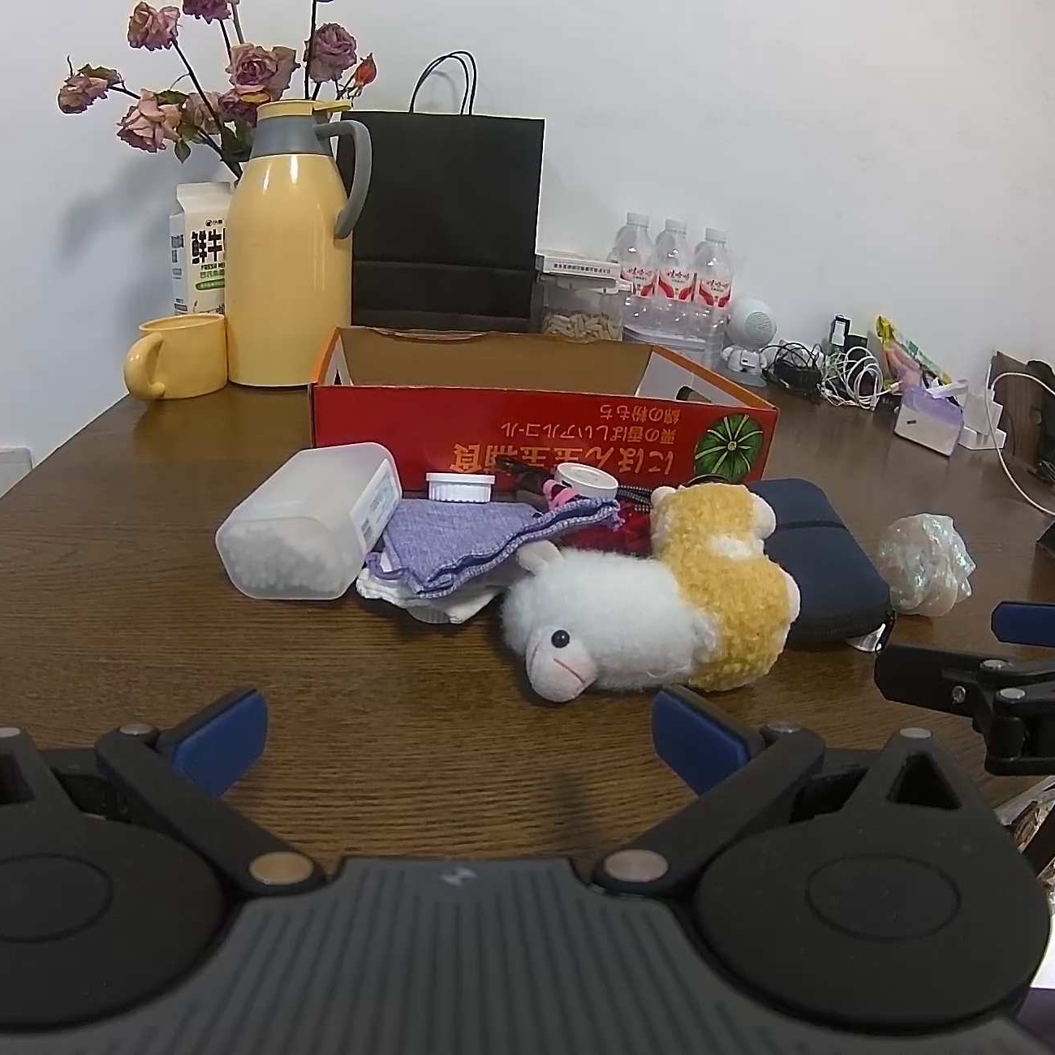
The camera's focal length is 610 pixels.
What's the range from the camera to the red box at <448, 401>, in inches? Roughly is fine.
Around 14 inches
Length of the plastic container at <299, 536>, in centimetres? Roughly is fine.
Around 10 centimetres
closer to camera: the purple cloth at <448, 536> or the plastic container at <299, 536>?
The plastic container
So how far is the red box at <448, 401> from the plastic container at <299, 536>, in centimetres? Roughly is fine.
Around 15 centimetres
